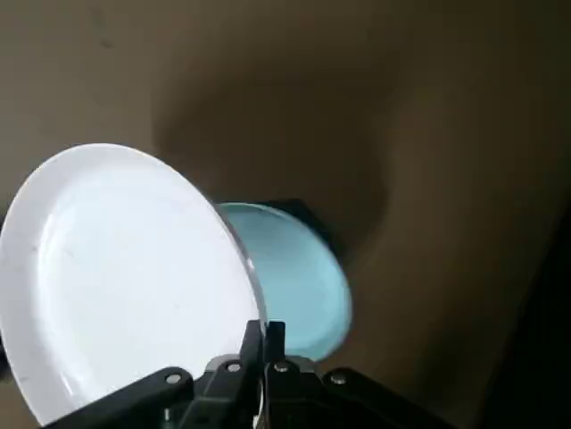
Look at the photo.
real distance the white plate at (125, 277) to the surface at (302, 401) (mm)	135
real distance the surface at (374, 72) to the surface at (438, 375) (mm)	479
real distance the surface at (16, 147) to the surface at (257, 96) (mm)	211
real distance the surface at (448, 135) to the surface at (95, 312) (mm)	402
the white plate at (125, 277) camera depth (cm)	18.4
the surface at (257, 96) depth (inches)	12.9
